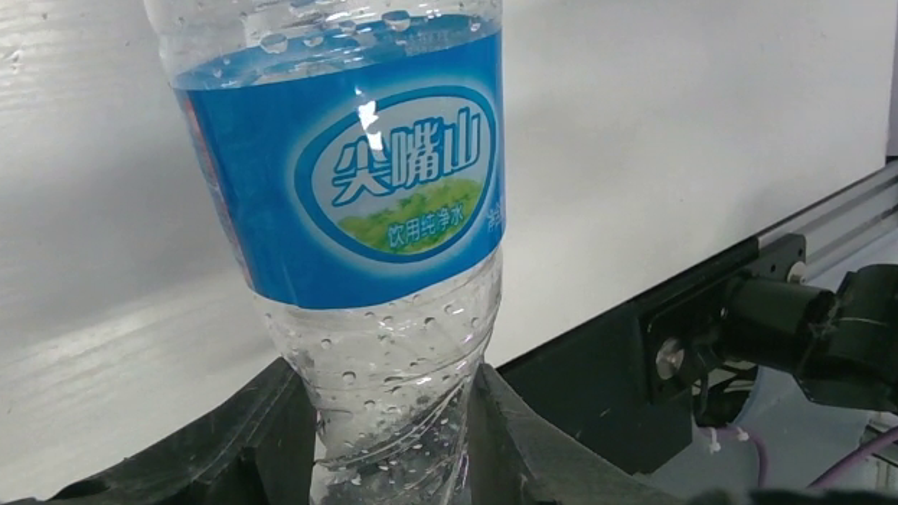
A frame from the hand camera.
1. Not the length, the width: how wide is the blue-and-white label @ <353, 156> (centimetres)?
5 cm.
